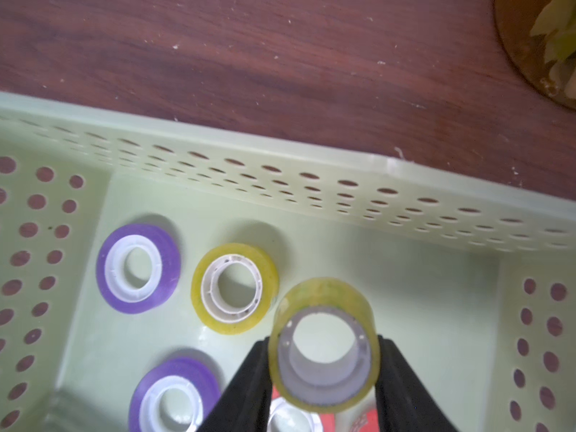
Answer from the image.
Would you say point (90, 48) sits under 500 mm away from the camera?
Yes
Can you tell if point (505, 106) is more than 90 mm away from the camera?
Yes
Range to point (115, 354)?
172 mm
what depth is point (299, 167) at
88 mm
If you measured straight from point (335, 410) to point (373, 188) with a ruler, what would you get?
73 mm
Find the depth of point (364, 358).
78 mm
Compute the depth of point (335, 410) in camera coordinates.
79 mm
